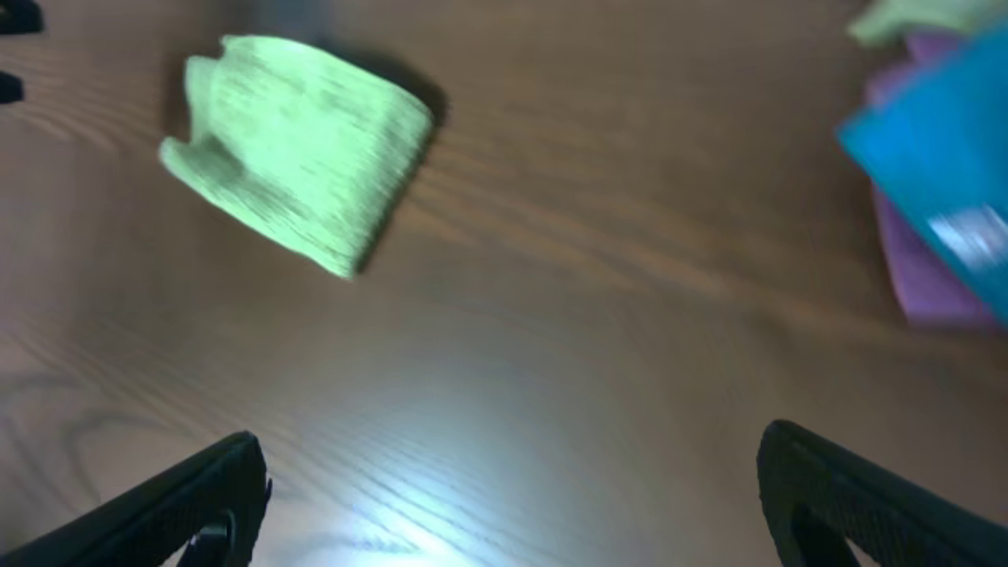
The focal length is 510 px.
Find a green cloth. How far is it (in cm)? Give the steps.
Pixel: (300, 156)
Endpoints: (242, 221), (332, 57)
Size in pixels = √((332 - 242)² + (221 - 57)²) = 187 px
Actual size ≈ 11.9 cm
Distance = focal length × actual size / size in pixels = 510 × 11.9 / 187 = 32.5 cm
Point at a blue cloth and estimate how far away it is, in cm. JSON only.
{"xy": [925, 142], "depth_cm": 22.6}
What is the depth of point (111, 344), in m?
0.383
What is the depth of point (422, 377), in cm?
30.9
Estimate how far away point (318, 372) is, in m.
0.329
